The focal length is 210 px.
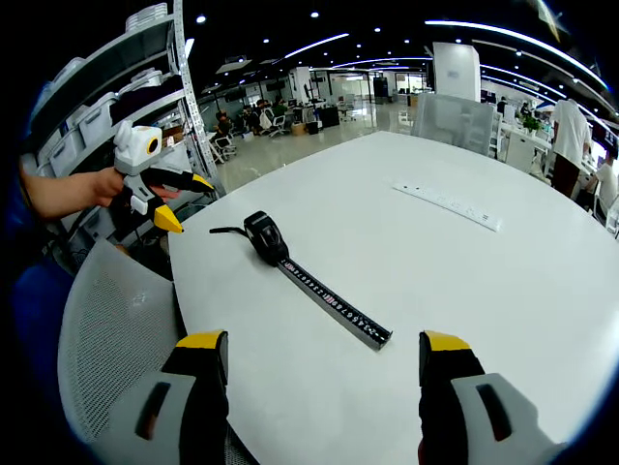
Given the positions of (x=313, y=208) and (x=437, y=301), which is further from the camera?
(x=313, y=208)

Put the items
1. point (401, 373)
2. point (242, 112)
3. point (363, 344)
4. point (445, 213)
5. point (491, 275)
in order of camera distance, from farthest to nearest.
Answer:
point (242, 112) → point (445, 213) → point (491, 275) → point (363, 344) → point (401, 373)

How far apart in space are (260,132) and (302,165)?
538.0cm

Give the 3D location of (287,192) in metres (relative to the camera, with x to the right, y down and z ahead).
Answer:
(-0.086, -0.131, 0.585)

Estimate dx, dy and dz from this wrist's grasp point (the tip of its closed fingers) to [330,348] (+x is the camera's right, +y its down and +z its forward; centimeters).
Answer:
(1.3, 8.1, 11.3)

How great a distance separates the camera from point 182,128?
988 millimetres

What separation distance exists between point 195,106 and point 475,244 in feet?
4.06

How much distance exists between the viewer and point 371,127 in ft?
13.63

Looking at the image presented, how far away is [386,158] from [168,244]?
79.3 cm

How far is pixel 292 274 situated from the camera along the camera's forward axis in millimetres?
330

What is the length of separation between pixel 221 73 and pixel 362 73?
452.5cm

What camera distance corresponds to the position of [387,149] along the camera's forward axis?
0.77 meters

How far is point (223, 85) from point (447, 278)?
720.2 centimetres

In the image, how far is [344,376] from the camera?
8.11 inches

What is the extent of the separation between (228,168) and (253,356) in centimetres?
419.1

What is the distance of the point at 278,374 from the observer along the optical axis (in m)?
0.22

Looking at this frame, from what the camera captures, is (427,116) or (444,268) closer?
(444,268)

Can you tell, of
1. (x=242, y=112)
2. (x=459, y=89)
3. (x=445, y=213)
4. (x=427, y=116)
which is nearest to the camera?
(x=445, y=213)

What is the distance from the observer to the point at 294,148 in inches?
146.31

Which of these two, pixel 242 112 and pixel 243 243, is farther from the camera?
pixel 242 112

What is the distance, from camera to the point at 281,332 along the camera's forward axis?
265 millimetres

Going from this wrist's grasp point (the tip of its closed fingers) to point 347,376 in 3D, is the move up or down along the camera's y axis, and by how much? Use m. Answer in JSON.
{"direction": "down", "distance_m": 0.106}

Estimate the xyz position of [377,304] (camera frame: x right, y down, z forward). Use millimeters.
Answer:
(87, 97, 276)

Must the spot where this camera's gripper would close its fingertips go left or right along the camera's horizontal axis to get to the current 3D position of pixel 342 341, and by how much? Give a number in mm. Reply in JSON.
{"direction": "right", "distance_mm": 29}

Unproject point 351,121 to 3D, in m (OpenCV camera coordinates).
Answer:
(0.918, -3.109, 4.859)

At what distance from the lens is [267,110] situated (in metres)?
4.81

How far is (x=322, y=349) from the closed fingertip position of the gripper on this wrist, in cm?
14.1
